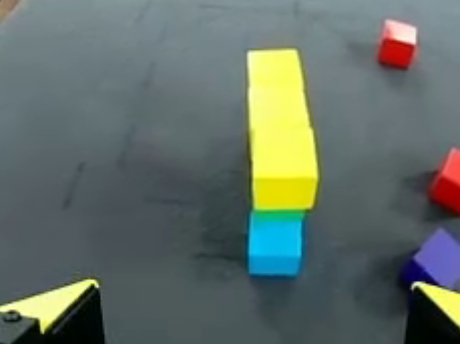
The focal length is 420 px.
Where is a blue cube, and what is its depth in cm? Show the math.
Location: (276, 236)
Edge pixels: (248, 244), (302, 244)
Size in the image = 302 - 248 = 54 px
Physical size ~ 3.1 cm
Depth = focal length * physical size / size in the image = 420 * 3.1 / 54 = 24.1 cm
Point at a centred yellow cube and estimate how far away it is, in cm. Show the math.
Location: (284, 153)
Edge pixels: (285, 125), (285, 210)
Size in the image = 210 - 125 = 85 px
Physical size ~ 4.3 cm
Depth = focal length * physical size / size in the image = 420 * 4.3 / 85 = 21.2 cm
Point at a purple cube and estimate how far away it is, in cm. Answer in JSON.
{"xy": [440, 264], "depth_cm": 22.5}
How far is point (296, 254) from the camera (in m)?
0.233
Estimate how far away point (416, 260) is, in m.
0.228
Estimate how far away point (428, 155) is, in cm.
31.1
